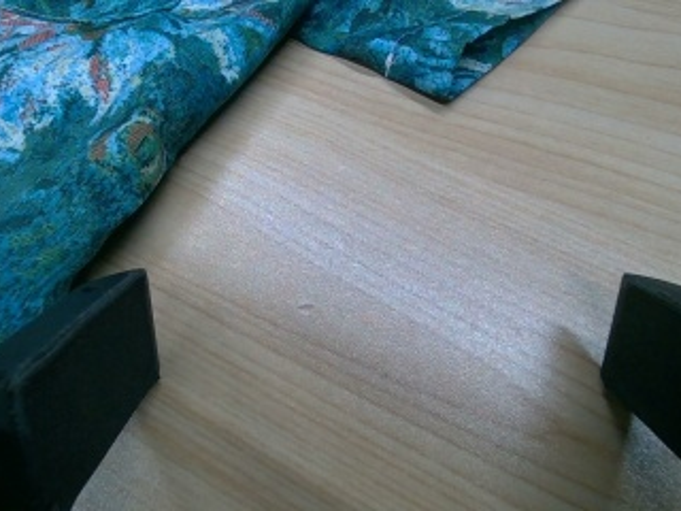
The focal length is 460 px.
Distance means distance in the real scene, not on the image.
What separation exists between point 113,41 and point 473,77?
0.100m

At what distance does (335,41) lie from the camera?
0.140 meters

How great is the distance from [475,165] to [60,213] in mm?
101

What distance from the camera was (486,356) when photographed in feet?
0.324

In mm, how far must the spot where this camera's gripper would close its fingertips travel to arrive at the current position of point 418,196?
25

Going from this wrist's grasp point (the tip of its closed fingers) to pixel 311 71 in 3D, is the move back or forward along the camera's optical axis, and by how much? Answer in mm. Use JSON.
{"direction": "forward", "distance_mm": 25}

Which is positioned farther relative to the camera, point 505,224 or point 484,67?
point 484,67

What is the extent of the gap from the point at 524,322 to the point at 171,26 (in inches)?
4.66

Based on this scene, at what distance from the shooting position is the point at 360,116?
0.424ft

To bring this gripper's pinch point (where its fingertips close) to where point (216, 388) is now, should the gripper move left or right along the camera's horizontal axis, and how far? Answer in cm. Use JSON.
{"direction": "left", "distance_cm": 3.3}

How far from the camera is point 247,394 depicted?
9.5cm

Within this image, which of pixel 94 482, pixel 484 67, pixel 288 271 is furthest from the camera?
pixel 484 67

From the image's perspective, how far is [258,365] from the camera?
9.8 cm

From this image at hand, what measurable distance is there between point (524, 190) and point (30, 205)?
0.385 ft

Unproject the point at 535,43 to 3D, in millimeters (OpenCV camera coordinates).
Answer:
(60, -66, 143)

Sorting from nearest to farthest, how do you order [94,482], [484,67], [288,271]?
1. [94,482]
2. [288,271]
3. [484,67]

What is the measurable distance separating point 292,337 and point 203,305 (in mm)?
22

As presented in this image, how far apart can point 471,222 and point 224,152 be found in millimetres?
67

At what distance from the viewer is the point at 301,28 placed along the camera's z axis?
0.471 feet

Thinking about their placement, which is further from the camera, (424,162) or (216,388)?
(424,162)

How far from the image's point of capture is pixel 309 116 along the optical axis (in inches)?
5.09

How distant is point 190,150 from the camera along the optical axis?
0.408 ft

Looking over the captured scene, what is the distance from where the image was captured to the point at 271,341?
10.0cm

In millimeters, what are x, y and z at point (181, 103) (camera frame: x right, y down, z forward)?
(-40, -38, 116)

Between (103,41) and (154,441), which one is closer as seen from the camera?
(154,441)

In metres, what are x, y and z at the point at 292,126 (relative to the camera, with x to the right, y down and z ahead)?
(-0.013, -0.036, 0.128)

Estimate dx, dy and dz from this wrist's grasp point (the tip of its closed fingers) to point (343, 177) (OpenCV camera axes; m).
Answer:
(-0.007, -0.027, 0.007)
